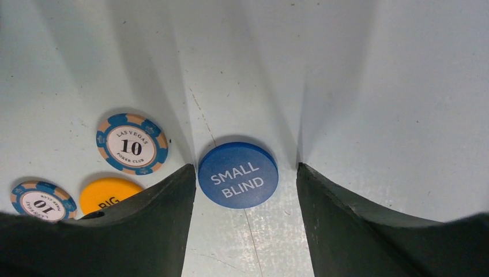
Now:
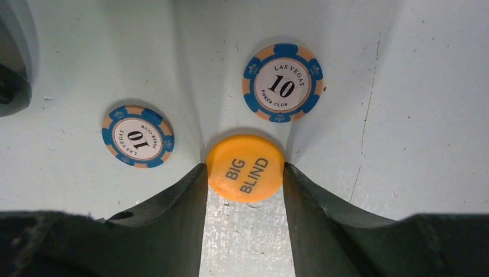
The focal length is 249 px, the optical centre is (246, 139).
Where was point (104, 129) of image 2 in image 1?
[13, 203]
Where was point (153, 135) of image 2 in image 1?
[53, 201]
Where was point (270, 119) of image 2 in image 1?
[137, 173]
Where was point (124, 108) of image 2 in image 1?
[21, 185]
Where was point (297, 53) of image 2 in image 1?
[130, 120]
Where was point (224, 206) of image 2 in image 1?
hidden
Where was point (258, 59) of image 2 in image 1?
[101, 131]
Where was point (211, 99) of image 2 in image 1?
[85, 166]
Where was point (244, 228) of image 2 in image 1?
hidden
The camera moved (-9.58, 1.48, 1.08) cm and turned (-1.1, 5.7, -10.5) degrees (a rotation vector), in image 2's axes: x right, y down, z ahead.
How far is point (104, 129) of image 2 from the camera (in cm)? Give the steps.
Match in image 1: (13, 203)
Lens distortion: small
Corrected for the turn = (13, 203) rotated by (1.1, -5.7, 10.5) degrees = (-46, 154)
Disparity in x = -46 - 104 = -150 px
Pixels from centre = -46 - 246 = -292 px
Depth = (focal length × move right - pixels from centre × move ahead) / disparity = (249 × (-9.58) - (-292) × 1.08) / (-150) = (-2385.42 - (-315.36)) / (-150) = -2070.06 / (-150) = 13.8 cm
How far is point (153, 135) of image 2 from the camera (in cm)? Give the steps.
Match in image 1: (53, 201)
Lens distortion: small
Corrected for the turn = (53, 201) rotated by (1.1, -5.7, 10.5) degrees = (2, 160)
Disparity in x = 2 - 153 = -151 px
Pixels from centre = 2 - 246 = -244 px
Depth = (focal length × move right - pixels from centre × move ahead) / disparity = (249 × (-9.58) - (-244) × 1.08) / (-151) = (-2385.42 - (-263.52)) / (-151) = -2121.9 / (-151) = 14.1 cm
